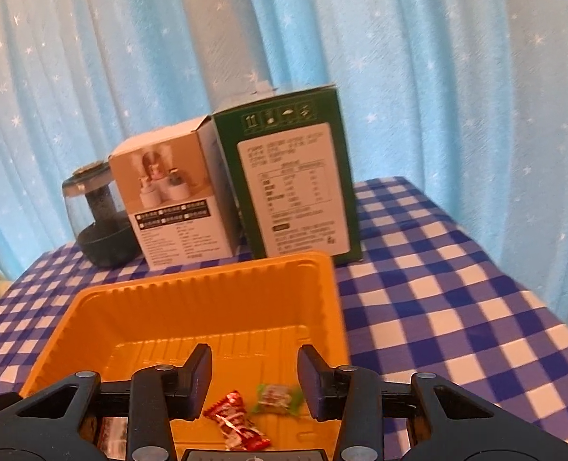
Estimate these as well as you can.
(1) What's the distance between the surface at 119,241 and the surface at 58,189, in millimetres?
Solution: 540
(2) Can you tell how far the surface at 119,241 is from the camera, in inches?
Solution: 20.2
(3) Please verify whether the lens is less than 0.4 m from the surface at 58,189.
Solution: No
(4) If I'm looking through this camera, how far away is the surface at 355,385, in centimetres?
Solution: 8.1
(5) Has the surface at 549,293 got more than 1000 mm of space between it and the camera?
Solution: No
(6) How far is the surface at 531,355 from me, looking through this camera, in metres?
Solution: 0.240
